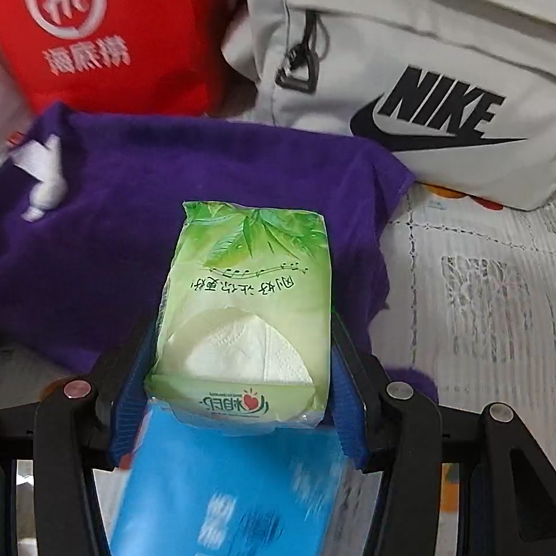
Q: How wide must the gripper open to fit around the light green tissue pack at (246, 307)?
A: 51 millimeters
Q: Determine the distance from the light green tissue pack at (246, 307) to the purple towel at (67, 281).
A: 194 millimeters
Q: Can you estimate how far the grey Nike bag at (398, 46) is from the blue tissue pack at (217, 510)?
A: 283 millimeters
